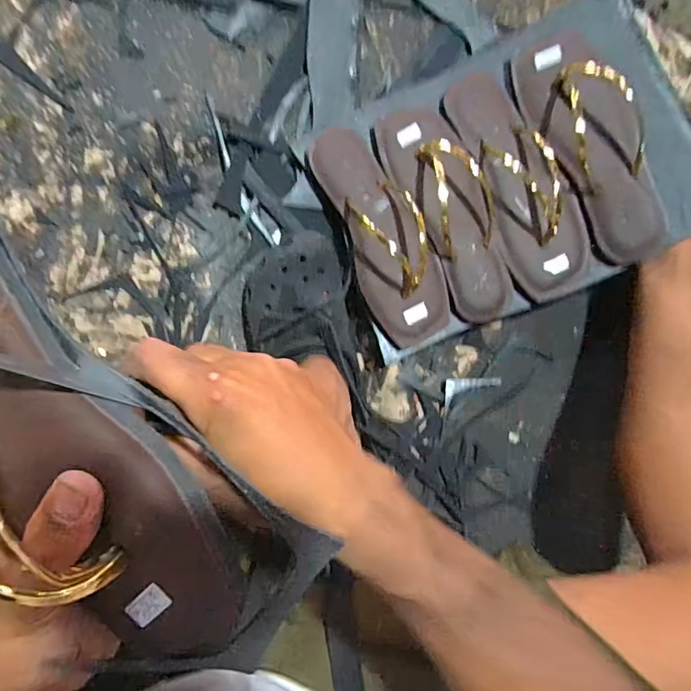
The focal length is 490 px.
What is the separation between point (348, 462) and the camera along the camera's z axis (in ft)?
0.80

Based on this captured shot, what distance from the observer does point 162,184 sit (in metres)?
0.51

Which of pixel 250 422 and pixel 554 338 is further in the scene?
pixel 554 338

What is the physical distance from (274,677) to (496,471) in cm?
35.2

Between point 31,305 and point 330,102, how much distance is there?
42.3 centimetres

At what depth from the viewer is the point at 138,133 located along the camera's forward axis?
0.50 meters

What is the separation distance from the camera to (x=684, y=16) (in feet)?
1.96

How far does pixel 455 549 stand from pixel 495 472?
1.202ft

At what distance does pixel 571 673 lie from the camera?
26.1 cm

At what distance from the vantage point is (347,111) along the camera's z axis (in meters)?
0.54

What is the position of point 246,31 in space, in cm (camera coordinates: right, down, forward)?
(-10.3, -32.2, 51.4)

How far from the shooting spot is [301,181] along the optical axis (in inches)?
20.82

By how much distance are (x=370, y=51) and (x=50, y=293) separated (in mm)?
419

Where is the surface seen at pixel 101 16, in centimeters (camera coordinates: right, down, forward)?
(-24.4, -32.7, 49.1)

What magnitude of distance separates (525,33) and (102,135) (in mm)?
452

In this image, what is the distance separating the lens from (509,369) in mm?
579

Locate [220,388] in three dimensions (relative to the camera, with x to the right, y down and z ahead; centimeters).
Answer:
(-5.7, 2.0, 21.9)

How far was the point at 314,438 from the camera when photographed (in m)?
0.24

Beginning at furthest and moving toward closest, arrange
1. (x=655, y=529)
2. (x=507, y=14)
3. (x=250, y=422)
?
(x=507, y=14)
(x=655, y=529)
(x=250, y=422)

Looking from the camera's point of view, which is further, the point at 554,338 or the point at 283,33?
the point at 554,338

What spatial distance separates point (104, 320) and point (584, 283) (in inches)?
19.83

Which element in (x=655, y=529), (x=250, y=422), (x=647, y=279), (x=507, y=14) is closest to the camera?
(x=250, y=422)

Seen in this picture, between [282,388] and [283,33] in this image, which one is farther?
[283,33]
